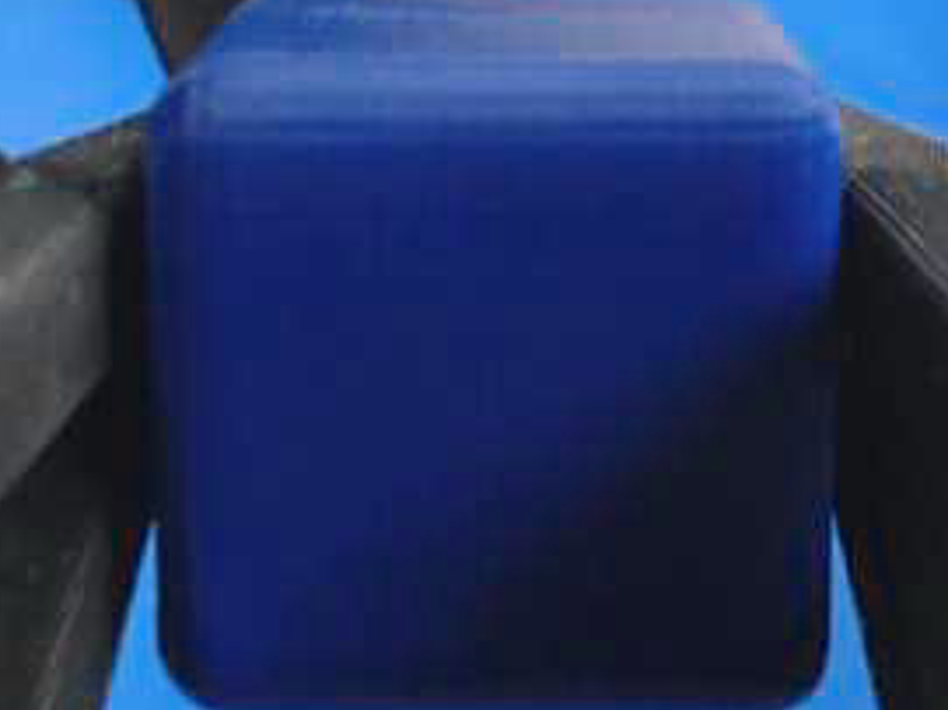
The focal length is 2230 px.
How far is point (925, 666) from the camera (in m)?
0.134
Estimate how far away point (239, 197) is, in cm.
14.1
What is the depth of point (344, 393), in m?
0.146
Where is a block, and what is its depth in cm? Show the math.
Location: (494, 344)
Opposite edges: (152, 351), (830, 351)
Size in pixels = 830 - 152 = 678 px
True size ≈ 4.4 cm
Depth = focal length × true size / size in pixels = 2230 × 4.4 / 678 = 14.5 cm
